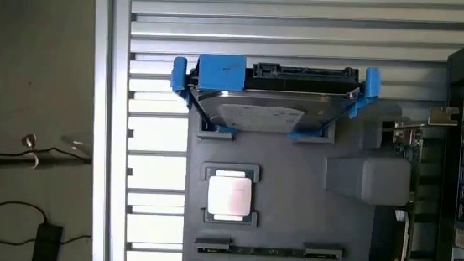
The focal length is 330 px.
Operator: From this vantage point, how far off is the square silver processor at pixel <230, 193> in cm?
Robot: Depth: 32.6 centimetres.
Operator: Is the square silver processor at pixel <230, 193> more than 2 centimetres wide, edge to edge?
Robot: yep
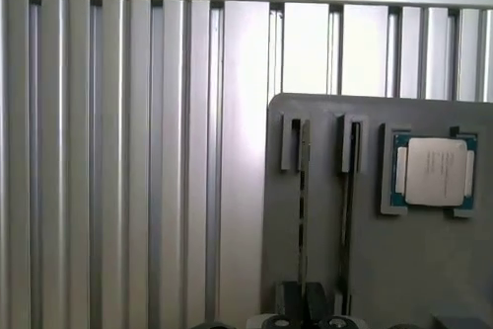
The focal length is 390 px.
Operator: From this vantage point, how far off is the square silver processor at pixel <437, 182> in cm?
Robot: Depth: 24.1 centimetres.
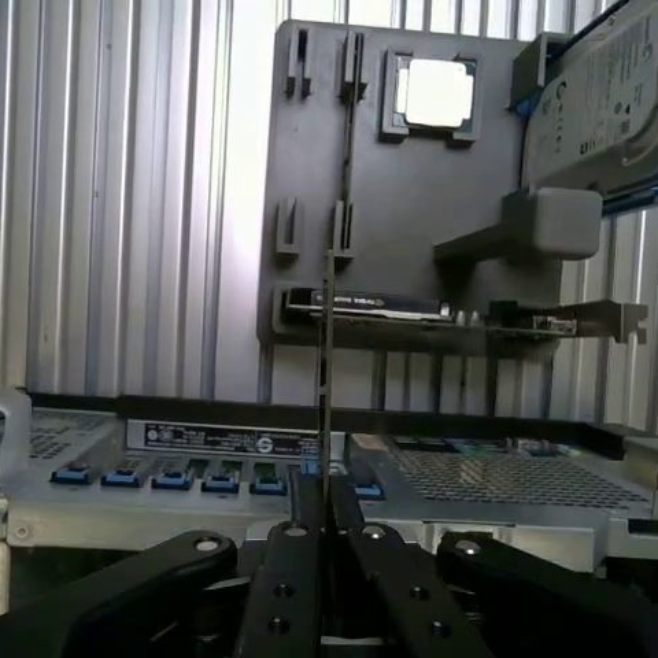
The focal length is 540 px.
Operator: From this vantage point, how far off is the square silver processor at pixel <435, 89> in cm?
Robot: Depth: 34.8 centimetres.
